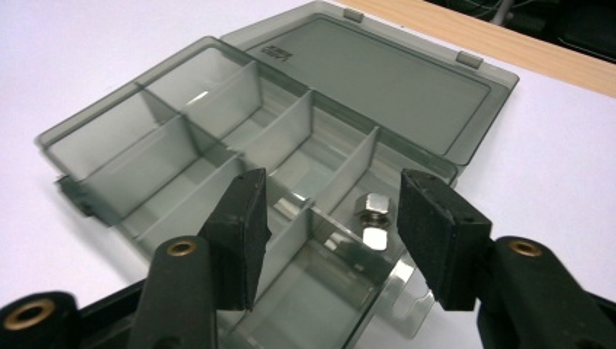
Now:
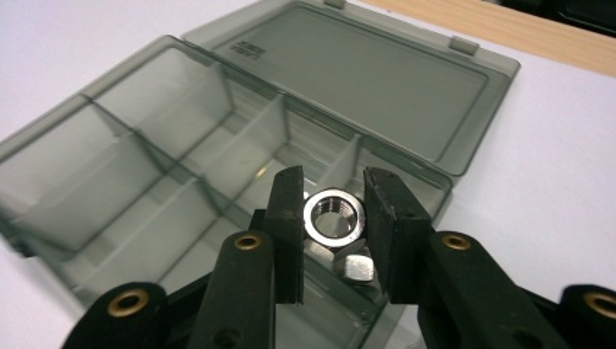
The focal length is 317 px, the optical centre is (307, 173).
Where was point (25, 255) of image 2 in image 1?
[86, 214]
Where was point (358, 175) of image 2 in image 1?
[373, 166]
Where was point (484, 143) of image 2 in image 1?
[485, 144]
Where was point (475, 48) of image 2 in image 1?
[480, 62]
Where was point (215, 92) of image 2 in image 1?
[249, 87]
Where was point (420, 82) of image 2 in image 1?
[429, 89]
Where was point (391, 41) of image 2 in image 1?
[404, 52]
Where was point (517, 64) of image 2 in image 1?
[517, 78]
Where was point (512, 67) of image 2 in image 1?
[511, 80]
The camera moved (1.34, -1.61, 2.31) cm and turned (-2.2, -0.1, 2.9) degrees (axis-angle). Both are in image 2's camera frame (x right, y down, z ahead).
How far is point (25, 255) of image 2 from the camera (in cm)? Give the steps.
Match in image 1: (86, 214)
Lens distortion: small
Without the rotation = (86, 214) rotated by (2.2, 0.1, -2.9) degrees = (90, 213)
Shift in x = 90 - 25 = 65 px
Pixels from centre = 90 - 307 = -217 px
Depth = (focal length × move right - pixels from centre × move ahead) / shift = (317 × 1.34 - (-217) × 2.31) / 65 = (424.78 - (-501.27)) / 65 = 926.05 / 65 = 14.2 cm
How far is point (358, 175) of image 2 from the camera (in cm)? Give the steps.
Match in image 1: (373, 166)
Lens distortion: small
Without the rotation = (373, 166) rotated by (2.2, 0.1, -2.9) degrees = (373, 150)
Shift in y = 150 - 175 = -25 px
Pixels from centre = 150 - 173 = -23 px
Depth = (focal length × move down - pixels from centre × move ahead) / shift = (317 × (-1.61) - (-23) × 2.31) / (-25) = (-510.37 - (-53.13)) / (-25) = -457.24 / (-25) = 18.3 cm
